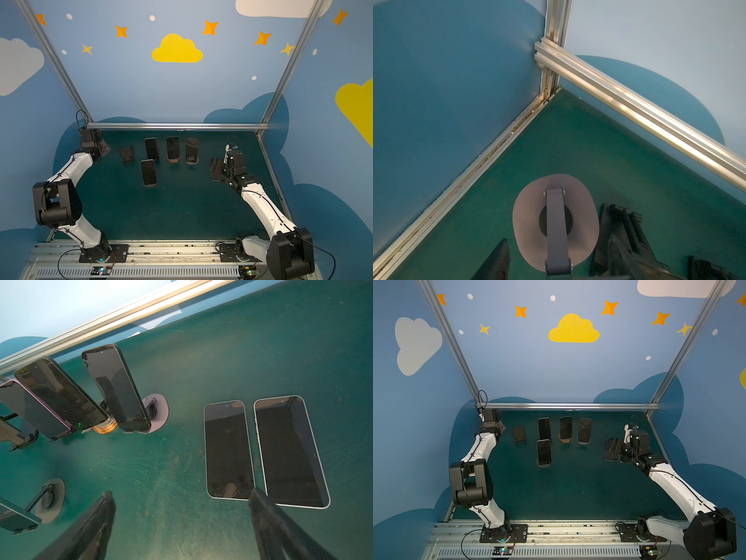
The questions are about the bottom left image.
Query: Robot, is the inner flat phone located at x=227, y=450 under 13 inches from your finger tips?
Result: Yes.
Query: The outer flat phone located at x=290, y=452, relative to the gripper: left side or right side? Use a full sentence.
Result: To reach the outer flat phone located at x=290, y=452, the hand has to go right.
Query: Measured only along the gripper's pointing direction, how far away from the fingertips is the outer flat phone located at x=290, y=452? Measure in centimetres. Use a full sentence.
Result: Along where the gripper points, the separation between its tips and the outer flat phone located at x=290, y=452 is 11.7 centimetres.
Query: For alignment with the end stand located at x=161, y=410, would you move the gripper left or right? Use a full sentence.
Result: To center on the end stand located at x=161, y=410, the arm must translate left.
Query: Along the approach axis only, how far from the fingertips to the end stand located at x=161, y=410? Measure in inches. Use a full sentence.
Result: Counting only the direction the gripper points, the end stand located at x=161, y=410 is ahead of the jaw tips by 9.4 inches.
